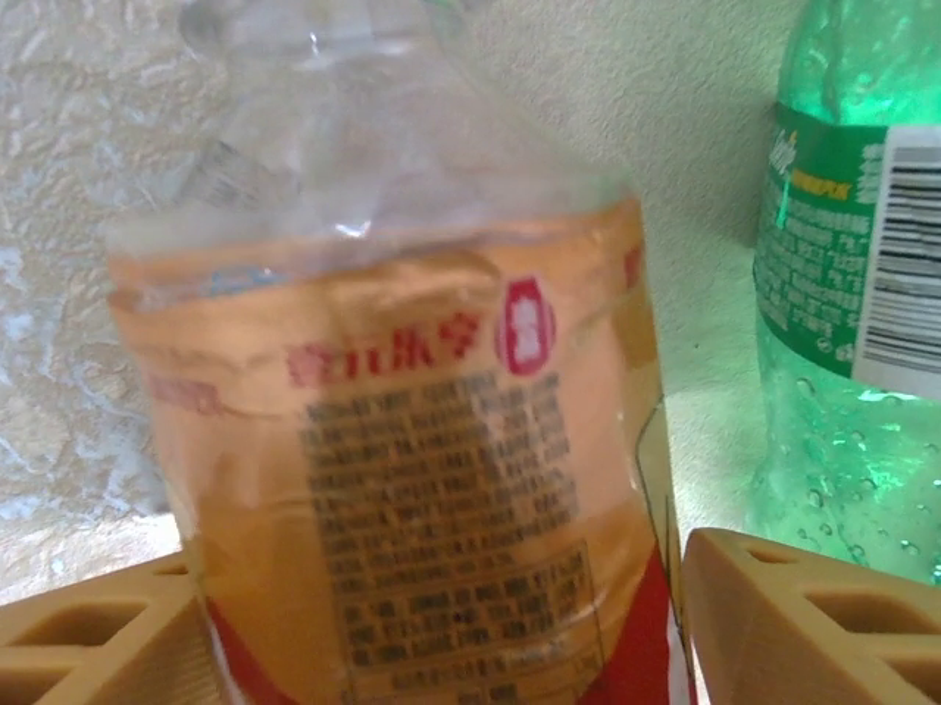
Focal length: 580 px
How should I move — left/right, up/down — so the gripper aims at the green bottle at (854, 294) (centimeters)?
right by 4.6 centimeters and up by 4.8 centimeters
